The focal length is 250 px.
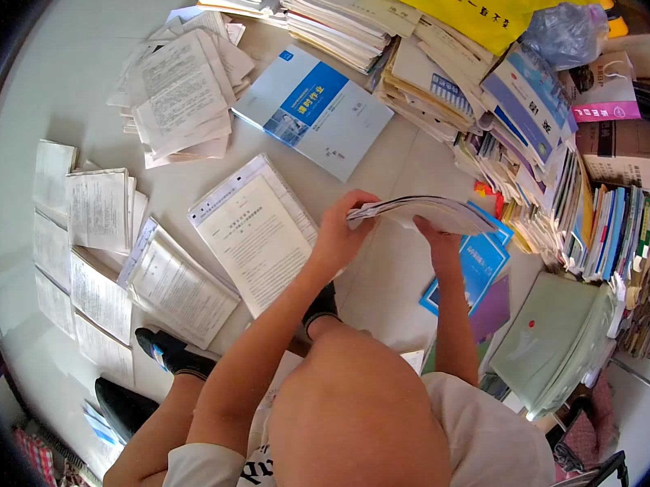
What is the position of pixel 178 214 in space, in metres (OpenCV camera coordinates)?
(-0.329, -0.065, 0.488)

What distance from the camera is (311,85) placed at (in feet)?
1.544

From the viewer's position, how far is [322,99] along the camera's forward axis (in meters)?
0.482

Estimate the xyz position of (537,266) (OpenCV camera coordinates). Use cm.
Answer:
(80.2, 9.0, 69.4)

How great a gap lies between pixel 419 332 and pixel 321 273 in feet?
1.537

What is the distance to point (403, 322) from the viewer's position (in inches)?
25.47

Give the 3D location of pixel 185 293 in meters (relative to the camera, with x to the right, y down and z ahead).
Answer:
(-0.332, 0.117, 0.522)

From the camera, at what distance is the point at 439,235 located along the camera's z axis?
1.376 feet

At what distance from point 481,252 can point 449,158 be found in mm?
301

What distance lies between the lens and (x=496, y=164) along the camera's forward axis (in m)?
0.478

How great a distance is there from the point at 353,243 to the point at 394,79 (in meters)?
0.324

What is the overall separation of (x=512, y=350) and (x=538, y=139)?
29.10 inches

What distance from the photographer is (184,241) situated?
50.2cm

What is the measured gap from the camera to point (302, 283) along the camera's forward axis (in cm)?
34.6

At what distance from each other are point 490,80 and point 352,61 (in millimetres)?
305

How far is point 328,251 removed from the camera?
35.9cm

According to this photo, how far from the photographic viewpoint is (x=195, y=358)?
0.565m

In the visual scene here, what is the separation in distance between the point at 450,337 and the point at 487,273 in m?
0.374
